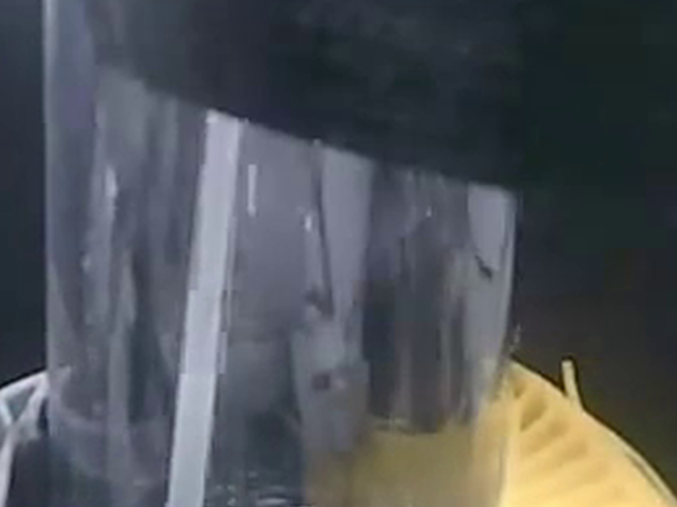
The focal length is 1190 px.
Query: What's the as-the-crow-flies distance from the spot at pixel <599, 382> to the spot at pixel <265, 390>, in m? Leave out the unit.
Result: 0.309
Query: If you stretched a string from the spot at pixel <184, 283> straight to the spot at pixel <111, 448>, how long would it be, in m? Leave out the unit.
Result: 0.019
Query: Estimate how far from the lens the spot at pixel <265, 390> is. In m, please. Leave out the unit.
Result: 0.103
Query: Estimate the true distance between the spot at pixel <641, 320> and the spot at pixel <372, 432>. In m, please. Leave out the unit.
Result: 0.343
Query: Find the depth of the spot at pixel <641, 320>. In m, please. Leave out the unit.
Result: 0.432
